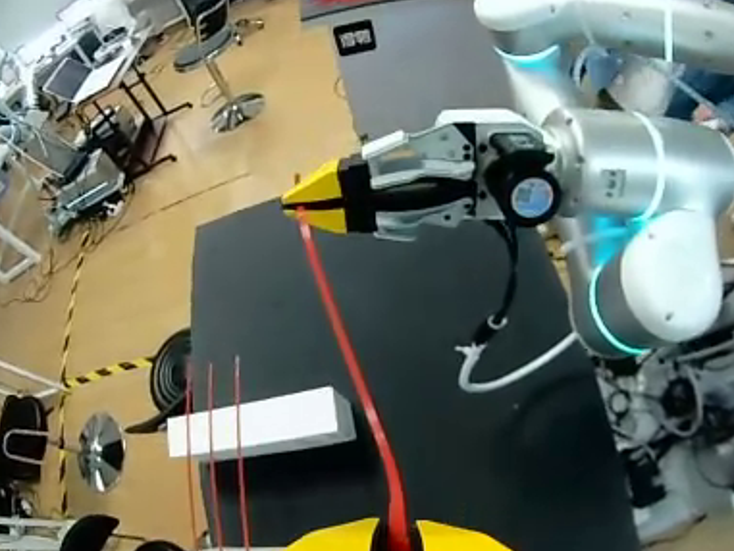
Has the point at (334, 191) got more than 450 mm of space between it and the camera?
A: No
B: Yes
A
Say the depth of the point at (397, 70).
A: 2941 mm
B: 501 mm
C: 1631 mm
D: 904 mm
C
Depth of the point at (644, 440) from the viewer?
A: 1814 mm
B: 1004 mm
B
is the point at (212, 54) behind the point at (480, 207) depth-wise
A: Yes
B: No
A
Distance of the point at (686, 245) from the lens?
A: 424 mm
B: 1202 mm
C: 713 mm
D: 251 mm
D
